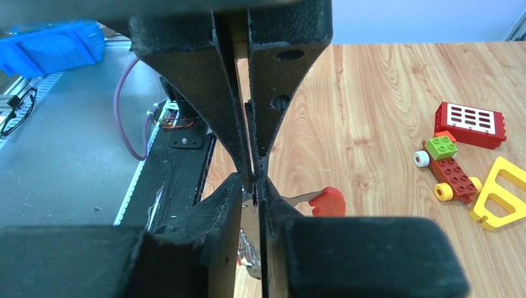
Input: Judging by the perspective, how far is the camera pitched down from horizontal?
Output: 54°
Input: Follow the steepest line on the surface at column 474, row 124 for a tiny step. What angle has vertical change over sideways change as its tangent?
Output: 2°
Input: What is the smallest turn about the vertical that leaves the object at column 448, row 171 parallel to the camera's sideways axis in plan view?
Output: 78°
